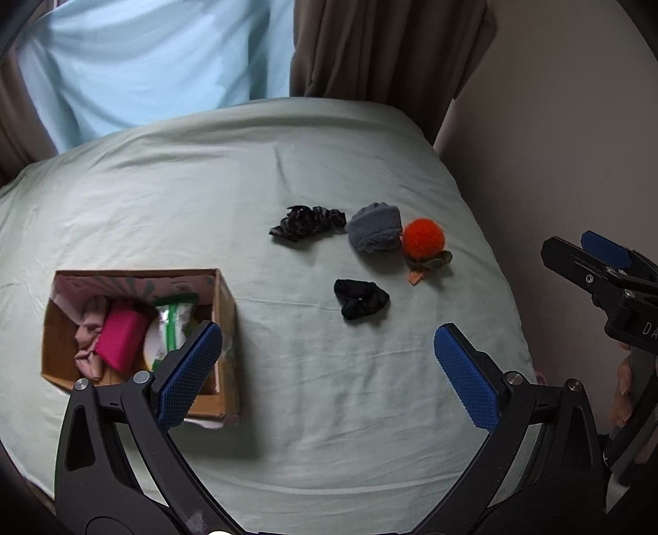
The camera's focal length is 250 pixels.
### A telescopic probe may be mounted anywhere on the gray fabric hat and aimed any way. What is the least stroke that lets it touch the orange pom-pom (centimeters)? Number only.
1

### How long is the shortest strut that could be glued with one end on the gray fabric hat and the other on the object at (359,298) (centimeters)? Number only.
5

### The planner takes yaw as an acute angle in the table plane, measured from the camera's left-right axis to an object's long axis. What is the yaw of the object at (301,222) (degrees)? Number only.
23

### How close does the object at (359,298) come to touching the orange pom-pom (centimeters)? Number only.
7

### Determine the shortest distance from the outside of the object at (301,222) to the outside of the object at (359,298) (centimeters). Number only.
9

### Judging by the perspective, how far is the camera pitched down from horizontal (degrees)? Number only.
62

